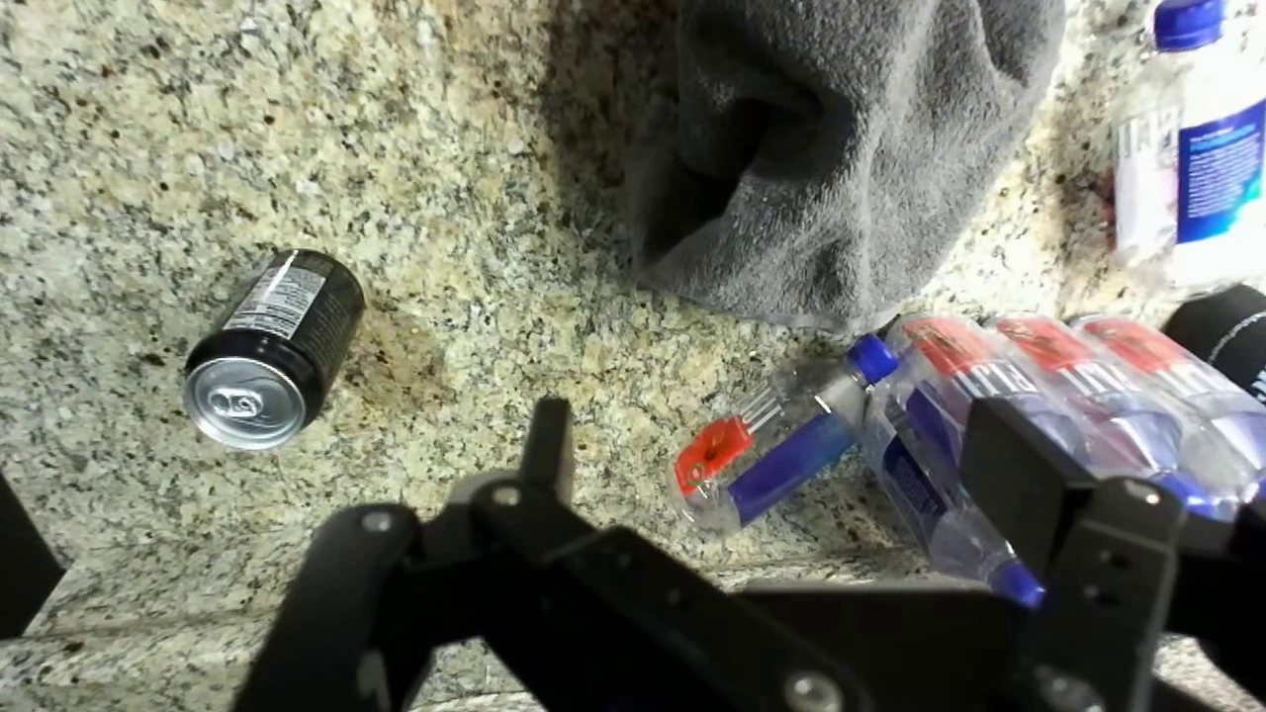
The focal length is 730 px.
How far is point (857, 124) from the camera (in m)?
0.31
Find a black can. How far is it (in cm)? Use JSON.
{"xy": [287, 326], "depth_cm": 36.2}
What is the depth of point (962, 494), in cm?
42.0
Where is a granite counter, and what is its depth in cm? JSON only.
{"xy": [475, 198], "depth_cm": 43.5}
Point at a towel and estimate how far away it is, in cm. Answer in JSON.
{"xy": [859, 168], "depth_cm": 31.9}
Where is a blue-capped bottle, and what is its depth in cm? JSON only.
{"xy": [1220, 168], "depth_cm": 40.6}
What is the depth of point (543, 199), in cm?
44.0
